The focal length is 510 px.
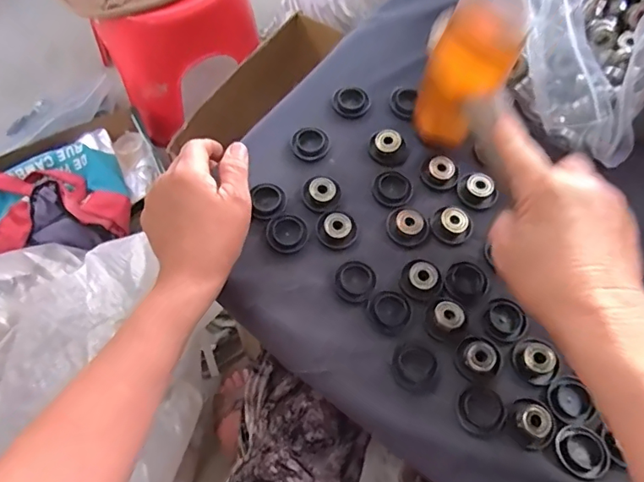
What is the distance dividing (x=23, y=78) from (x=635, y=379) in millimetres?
1343

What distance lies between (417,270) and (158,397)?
8.24 inches

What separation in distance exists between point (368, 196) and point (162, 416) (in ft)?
1.27

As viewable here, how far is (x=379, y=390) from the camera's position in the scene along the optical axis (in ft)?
1.21

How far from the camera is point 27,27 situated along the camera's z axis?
1.21 m

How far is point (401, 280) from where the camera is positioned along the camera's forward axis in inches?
15.78

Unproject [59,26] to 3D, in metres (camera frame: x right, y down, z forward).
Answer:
(-0.631, -0.514, 1.212)

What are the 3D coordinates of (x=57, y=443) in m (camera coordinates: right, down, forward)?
(-0.160, 0.123, 0.296)

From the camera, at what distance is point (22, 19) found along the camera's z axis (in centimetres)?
121.5

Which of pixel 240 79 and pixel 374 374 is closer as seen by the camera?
pixel 374 374

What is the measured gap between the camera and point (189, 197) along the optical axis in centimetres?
36.1

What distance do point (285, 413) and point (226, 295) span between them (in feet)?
0.41

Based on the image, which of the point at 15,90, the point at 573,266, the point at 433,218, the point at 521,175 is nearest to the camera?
the point at 573,266

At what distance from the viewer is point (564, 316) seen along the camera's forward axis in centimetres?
27.2

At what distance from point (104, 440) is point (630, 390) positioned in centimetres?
29.4

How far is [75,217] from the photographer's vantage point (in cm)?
81.4

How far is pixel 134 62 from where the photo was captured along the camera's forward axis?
0.91 meters

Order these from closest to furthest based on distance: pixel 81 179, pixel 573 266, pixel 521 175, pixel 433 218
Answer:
pixel 573 266
pixel 521 175
pixel 433 218
pixel 81 179

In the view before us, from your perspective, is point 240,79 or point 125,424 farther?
point 240,79

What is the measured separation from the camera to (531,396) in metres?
0.37

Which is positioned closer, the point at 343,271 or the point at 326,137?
the point at 343,271

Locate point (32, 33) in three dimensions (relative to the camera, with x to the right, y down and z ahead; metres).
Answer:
(-0.697, -0.499, 1.211)

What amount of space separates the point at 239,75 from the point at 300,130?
45.7cm
